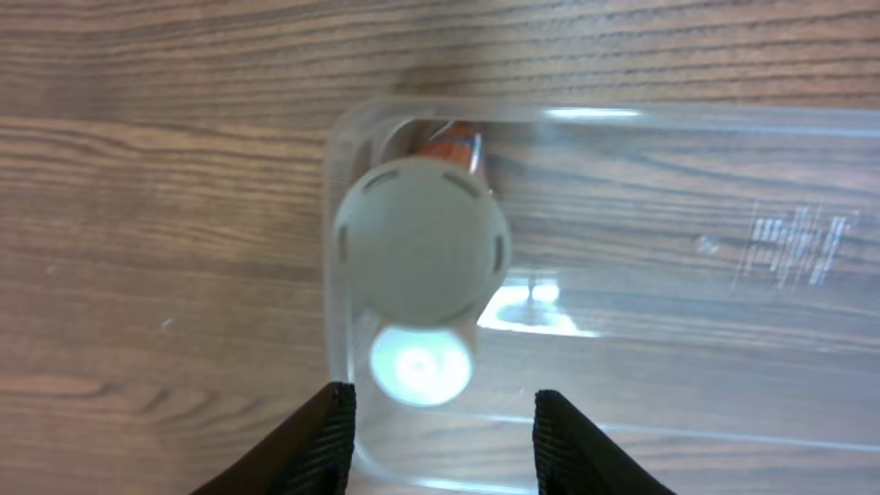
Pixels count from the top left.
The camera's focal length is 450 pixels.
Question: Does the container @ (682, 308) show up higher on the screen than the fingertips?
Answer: yes

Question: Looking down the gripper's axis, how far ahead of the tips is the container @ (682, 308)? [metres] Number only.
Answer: 0.125

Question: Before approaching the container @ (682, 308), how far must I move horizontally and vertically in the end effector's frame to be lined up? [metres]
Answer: right by 0.127 / down by 0.058

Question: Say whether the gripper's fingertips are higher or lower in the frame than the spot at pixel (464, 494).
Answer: higher

